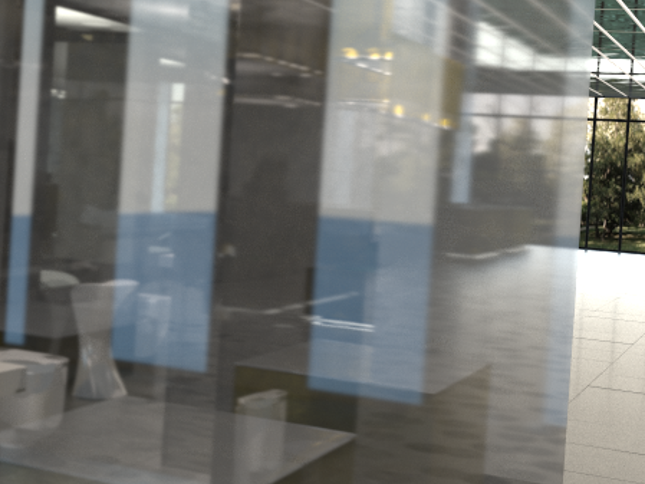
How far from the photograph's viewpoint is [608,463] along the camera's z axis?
11292 millimetres

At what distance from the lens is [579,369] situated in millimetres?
16824

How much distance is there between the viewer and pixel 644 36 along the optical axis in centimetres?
2882

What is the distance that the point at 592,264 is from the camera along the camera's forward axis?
39.6 m
